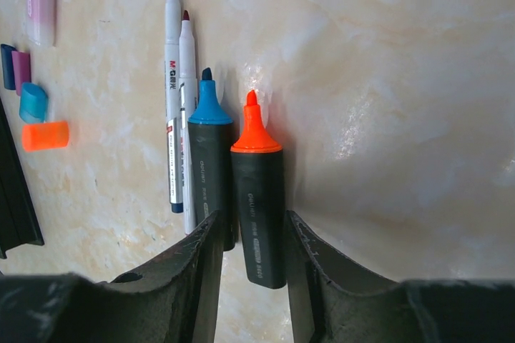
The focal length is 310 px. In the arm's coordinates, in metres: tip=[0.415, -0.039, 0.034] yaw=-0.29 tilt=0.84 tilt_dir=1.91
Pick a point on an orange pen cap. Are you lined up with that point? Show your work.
Orange pen cap: at (44, 136)
Going straight down, the gripper lands at: (257, 214)
Offset right in the image ≈ -0.214 m
Offset up in the image ≈ 0.026 m
Image right, in the arm's axes = (cos(yaw), sin(yaw)) = (cos(-0.29), sin(-0.29)) = (0.958, -0.286)
Image up, in the arm's axes = (-sin(yaw), cos(yaw)) = (0.286, 0.958)
Move = offset right × image right + offset up × image up = -0.214 × (0.958, -0.286) + 0.026 × (0.286, 0.958) = (-0.198, 0.086) m
Target = tip + move = (0.415, -0.039) + (-0.198, 0.086) = (0.217, 0.047) m
Length of the move = √((-0.198)² + 0.086²) = 0.216 m
Lined up (within 0.02 m)? 0.216 ≥ 0.02, so no
